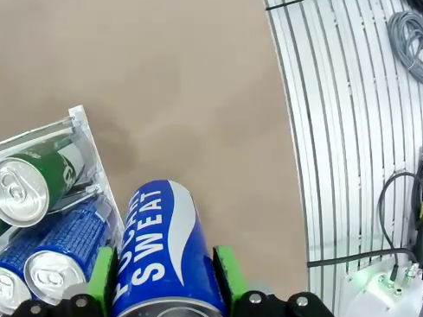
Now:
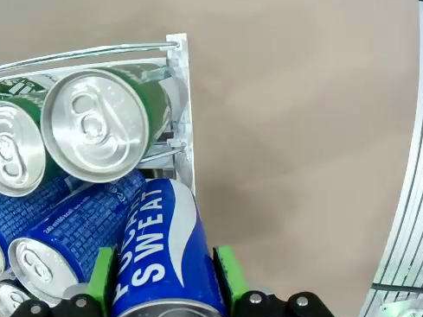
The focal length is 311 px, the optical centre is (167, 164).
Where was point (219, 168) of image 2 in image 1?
hidden
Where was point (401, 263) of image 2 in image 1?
[350, 234]
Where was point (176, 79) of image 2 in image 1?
[80, 141]
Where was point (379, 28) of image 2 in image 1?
[234, 50]
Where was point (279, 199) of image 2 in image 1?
hidden
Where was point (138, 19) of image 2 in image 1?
[46, 102]
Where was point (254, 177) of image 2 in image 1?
hidden
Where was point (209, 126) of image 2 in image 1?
[118, 169]
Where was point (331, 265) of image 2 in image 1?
[259, 253]
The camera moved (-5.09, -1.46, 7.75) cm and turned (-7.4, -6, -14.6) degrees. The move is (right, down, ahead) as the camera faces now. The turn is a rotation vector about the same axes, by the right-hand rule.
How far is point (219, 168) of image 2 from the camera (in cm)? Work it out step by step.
Same point in image 1: hidden, so can't triangulate
Depth ≈ 28.1 cm
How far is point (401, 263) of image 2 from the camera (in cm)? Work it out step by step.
Same point in image 1: (350, 234)
Lens distortion: too large to triangulate
Depth ≈ 41.8 cm
